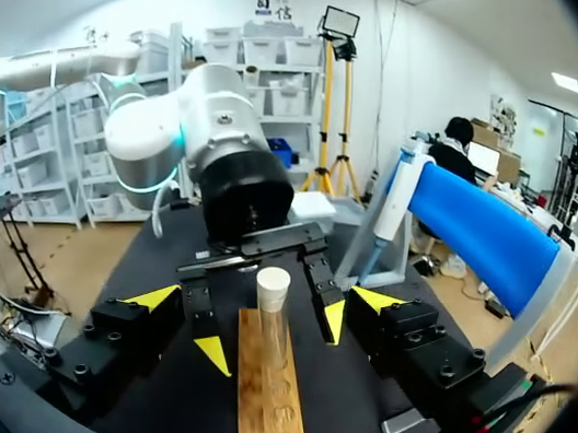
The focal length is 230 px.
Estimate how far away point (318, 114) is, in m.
2.08
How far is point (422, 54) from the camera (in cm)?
186.7
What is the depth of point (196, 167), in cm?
22.9
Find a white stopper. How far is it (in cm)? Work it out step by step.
Location: (273, 280)
Edge pixels: (257, 289), (287, 289)
Size in pixels = 287 - 257 = 30 px
Actual size: about 1.9 cm
Distance from the camera = focal length * actual size / size in pixels = 230 * 1.9 / 30 = 14.6 cm
